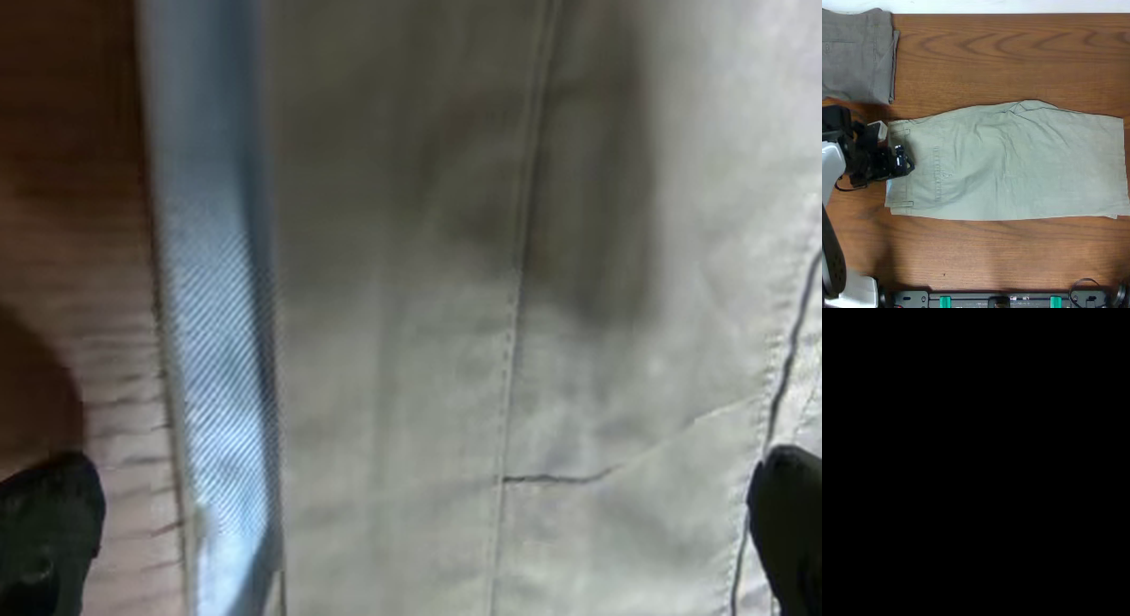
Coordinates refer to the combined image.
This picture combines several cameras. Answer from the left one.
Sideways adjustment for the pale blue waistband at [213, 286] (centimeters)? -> I'd say 3.0 cm left.
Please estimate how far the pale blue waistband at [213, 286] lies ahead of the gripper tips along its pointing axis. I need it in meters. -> It's 0.015 m.
